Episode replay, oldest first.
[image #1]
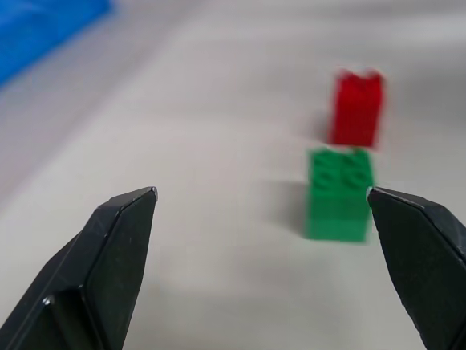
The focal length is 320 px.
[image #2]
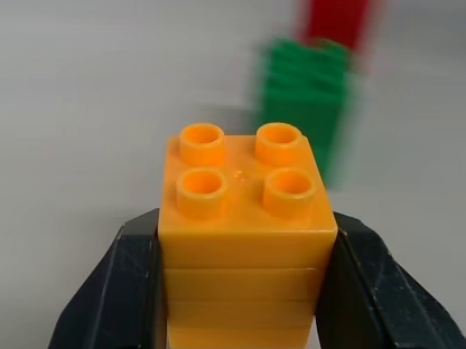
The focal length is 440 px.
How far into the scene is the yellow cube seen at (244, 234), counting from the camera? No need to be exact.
Roughly 0.08 m from the viewpoint.

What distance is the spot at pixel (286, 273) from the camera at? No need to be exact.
Depth: 0.08 m.

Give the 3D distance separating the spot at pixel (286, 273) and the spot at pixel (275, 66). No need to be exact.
Just about 0.09 m.

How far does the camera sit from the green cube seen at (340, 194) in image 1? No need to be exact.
Maybe 0.15 m.

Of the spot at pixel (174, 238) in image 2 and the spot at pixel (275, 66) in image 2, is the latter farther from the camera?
yep

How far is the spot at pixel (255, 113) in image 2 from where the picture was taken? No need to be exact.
0.15 m or so.

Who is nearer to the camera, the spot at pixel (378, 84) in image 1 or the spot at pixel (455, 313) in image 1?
The spot at pixel (455, 313) in image 1 is in front.

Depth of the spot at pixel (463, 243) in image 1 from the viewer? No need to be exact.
0.07 m.

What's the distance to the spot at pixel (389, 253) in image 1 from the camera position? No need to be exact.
About 0.09 m from the camera.

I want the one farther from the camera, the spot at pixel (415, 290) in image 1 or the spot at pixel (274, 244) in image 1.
That would be the spot at pixel (274, 244) in image 1.

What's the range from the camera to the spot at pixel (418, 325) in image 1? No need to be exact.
I'd estimate 0.08 m.

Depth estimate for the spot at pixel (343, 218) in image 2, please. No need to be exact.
The spot at pixel (343, 218) in image 2 sits about 0.09 m away.

